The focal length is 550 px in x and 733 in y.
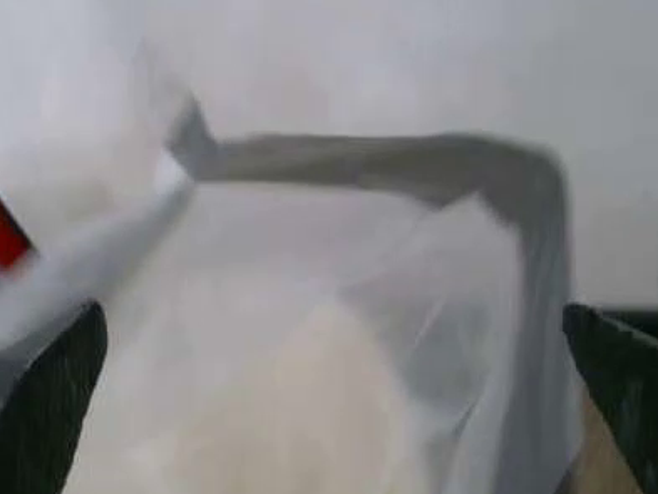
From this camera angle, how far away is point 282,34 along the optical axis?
0.44 meters

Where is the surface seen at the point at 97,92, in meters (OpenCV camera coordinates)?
(-0.246, -0.122, 0.562)

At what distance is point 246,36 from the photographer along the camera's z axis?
0.45 m

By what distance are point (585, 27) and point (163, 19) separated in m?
0.33

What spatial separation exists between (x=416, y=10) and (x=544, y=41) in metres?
0.08

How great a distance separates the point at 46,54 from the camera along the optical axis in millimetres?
561

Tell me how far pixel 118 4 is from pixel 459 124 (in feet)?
1.02

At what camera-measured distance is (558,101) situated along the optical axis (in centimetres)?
38.3

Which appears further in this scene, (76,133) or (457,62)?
(76,133)

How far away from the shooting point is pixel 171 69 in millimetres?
503

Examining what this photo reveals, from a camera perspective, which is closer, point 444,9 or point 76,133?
point 444,9

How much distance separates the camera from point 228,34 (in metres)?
0.46

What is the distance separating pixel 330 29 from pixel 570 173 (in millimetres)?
189

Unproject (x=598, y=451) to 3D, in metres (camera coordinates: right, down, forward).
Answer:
(0.212, 0.123, 0.444)

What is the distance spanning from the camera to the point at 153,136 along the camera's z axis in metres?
0.56

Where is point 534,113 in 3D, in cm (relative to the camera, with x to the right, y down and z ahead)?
(13.8, -6.7, 39.2)

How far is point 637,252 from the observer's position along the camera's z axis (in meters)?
0.42

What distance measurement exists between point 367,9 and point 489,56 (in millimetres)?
87

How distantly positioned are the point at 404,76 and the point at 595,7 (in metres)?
0.12

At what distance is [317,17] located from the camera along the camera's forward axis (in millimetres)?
418
